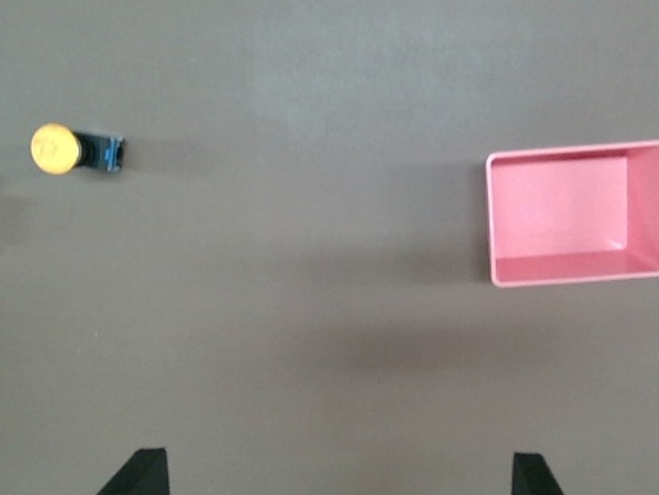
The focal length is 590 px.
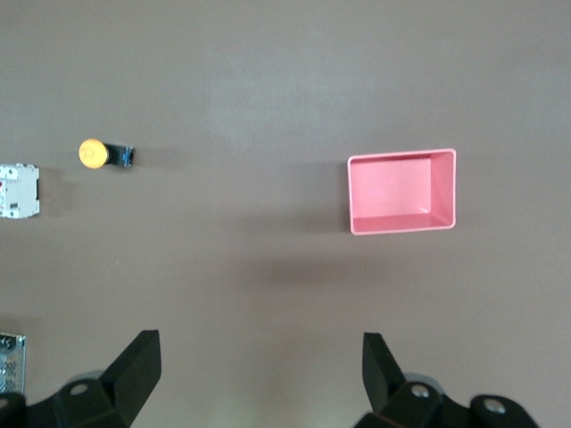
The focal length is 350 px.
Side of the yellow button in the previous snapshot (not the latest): left.
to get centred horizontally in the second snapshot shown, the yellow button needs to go right.
